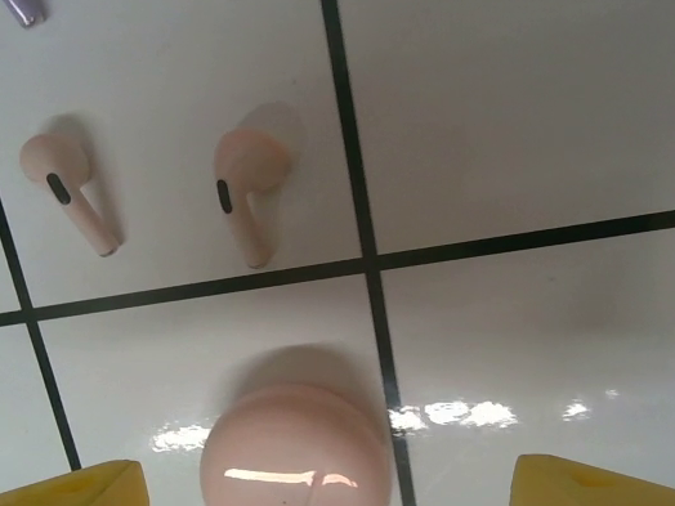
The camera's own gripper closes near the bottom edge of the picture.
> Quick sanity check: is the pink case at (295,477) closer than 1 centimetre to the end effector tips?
nope
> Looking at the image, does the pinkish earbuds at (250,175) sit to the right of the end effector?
nope
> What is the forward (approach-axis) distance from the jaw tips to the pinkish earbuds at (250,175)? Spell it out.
five centimetres
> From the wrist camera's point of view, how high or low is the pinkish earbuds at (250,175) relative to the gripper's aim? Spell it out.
four centimetres up
